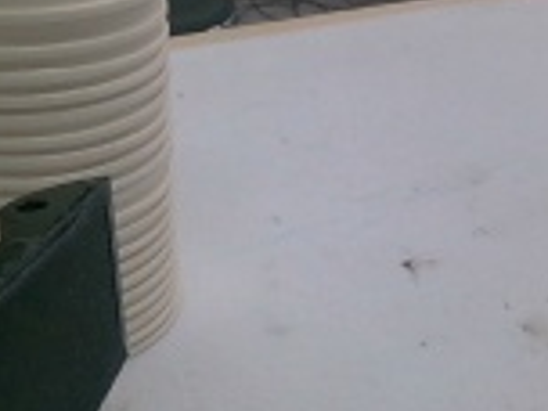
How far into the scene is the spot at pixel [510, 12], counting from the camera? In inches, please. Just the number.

22.0

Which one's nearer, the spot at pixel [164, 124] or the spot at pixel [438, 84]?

spot at pixel [164, 124]

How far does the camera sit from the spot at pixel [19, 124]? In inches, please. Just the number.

7.5

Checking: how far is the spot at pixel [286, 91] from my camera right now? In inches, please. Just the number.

16.7

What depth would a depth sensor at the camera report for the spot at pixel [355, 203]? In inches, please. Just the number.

12.7

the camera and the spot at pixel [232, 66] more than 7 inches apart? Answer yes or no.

Yes.

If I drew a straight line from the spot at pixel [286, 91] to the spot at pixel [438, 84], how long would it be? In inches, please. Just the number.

3.4

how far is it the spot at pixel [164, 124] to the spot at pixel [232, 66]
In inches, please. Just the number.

9.4

